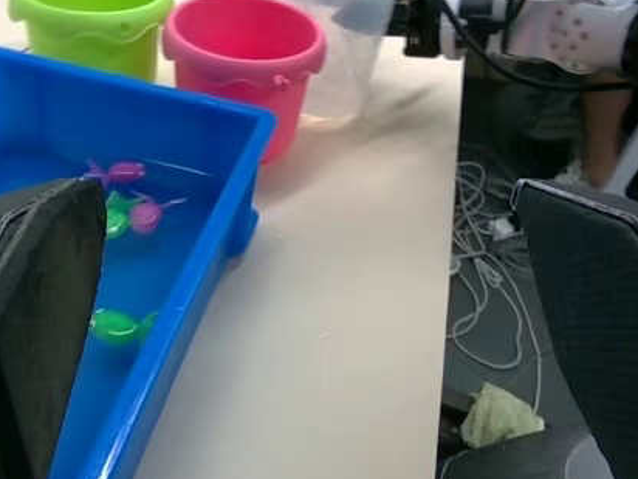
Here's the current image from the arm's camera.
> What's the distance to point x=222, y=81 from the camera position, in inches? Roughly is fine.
15 inches
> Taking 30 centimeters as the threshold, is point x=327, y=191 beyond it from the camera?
yes
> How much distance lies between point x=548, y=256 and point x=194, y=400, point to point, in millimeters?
236 millimeters
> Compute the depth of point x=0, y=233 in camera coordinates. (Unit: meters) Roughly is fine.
0.07 meters
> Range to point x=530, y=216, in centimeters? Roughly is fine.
10 centimeters
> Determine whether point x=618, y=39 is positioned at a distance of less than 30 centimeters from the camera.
no
